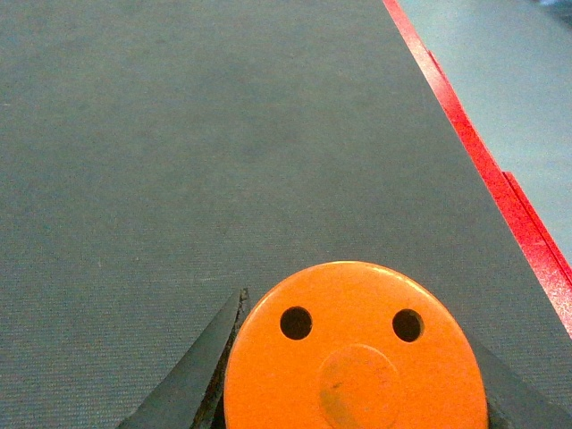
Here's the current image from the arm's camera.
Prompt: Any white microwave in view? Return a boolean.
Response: false

Prompt: Could you tell me how far apart the red border strip @ (486, 169) and pixel (68, 117) really are in cm? Digits only.
Response: 46.4

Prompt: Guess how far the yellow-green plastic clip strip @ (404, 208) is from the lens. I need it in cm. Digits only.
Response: not visible

Prompt: Using depth, how far is the orange cap @ (354, 350) from pixel (114, 275) in cm? Digits only.
Response: 25.5

